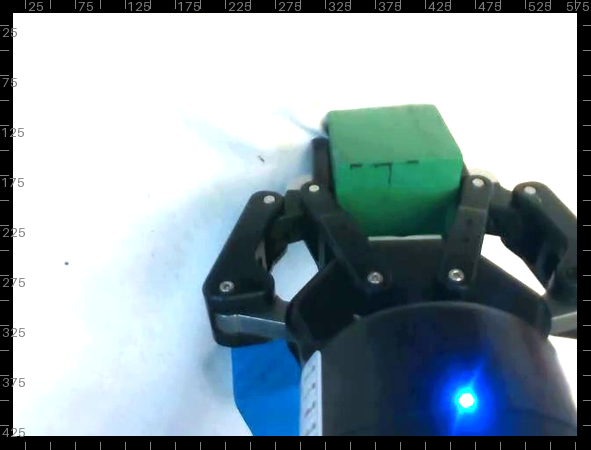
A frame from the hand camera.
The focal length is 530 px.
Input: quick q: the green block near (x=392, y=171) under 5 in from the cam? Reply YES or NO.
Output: NO.
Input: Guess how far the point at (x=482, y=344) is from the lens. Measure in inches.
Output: 4.5
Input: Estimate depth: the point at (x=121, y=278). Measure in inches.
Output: 11.1
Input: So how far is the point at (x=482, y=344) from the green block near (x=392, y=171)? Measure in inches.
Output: 3.8
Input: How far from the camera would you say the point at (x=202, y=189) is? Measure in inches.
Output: 10.1
